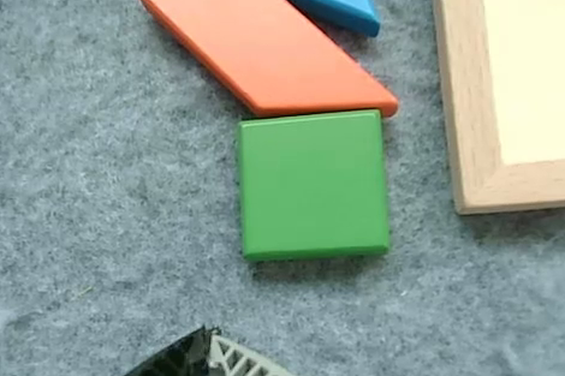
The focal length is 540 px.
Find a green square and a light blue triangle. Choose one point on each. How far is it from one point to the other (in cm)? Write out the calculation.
Green square: pixel (313, 178), depth ≈ 13.0 cm
Light blue triangle: pixel (337, 0), depth ≈ 13.5 cm
Gap across the image ≈ 4.5 cm
Depth gap = 13.5 - 13.0 = 0.5 cm
Straight-line distance = √(gap across the image² + depth gap²) = √(4.5² + 0.5²) = 4.5 cm
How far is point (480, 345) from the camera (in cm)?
12.9
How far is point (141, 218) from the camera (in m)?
0.146
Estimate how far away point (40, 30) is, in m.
0.158
